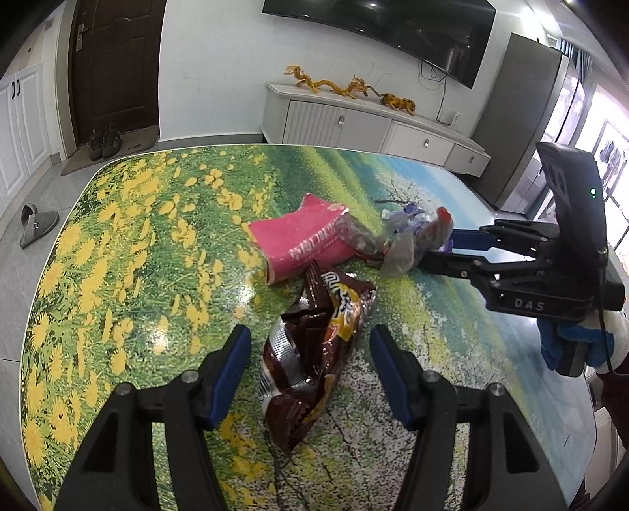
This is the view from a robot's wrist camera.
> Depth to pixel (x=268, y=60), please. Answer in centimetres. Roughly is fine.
approx. 94 cm
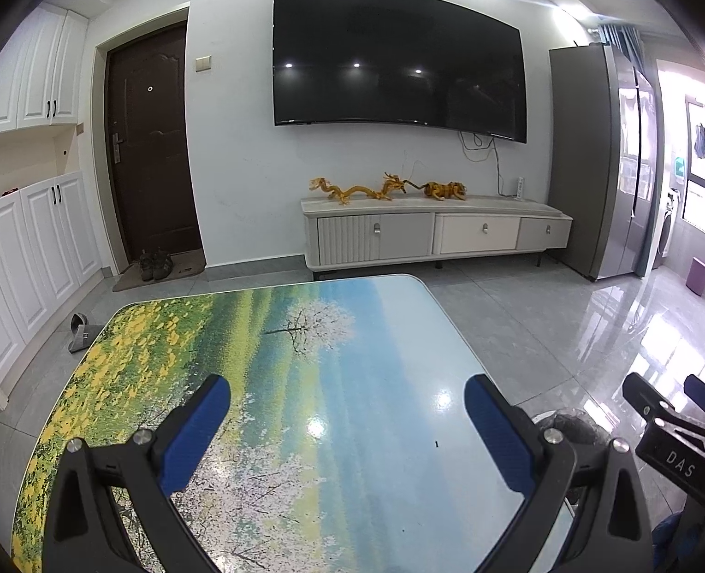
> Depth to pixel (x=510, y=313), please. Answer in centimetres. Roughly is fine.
approx. 120 cm
